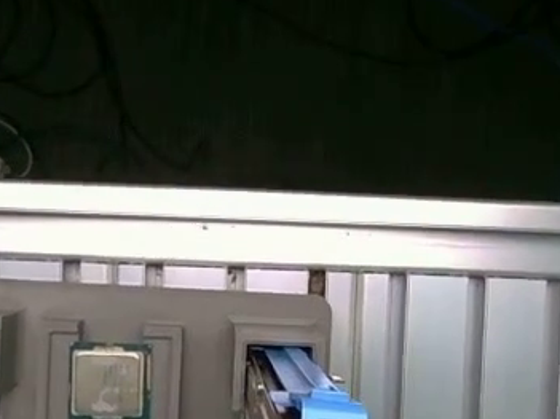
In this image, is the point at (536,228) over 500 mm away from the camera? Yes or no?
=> No
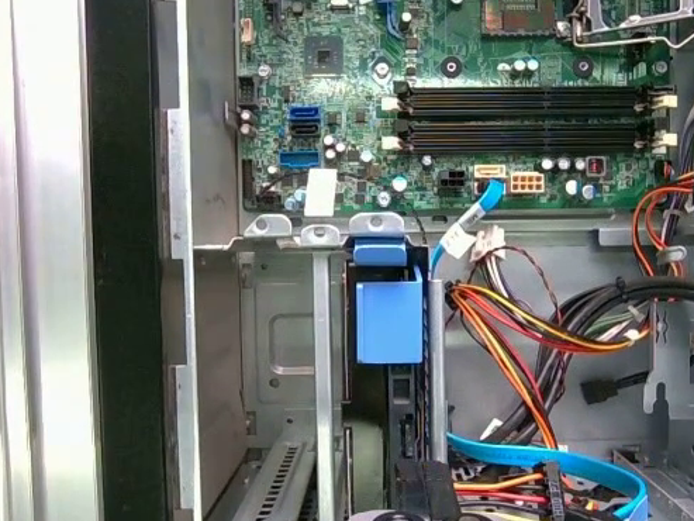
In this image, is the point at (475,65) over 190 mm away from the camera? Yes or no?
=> Yes
